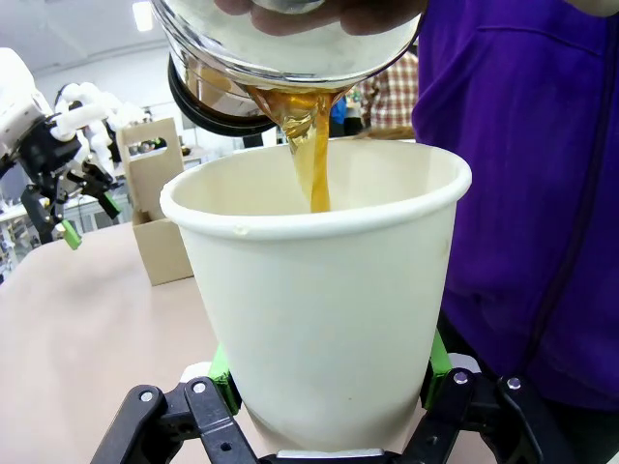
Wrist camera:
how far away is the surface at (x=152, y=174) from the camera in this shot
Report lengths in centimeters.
Looks like 49.9 cm.
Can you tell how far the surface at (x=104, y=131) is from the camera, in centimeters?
Somewhere near 235.1 cm.
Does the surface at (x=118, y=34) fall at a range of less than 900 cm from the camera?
yes
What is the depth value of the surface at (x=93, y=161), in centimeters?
About 44.0 cm.
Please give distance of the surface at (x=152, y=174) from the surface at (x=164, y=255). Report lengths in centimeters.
Roughly 13.8 cm.
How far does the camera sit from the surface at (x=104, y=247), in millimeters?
About 639 mm.
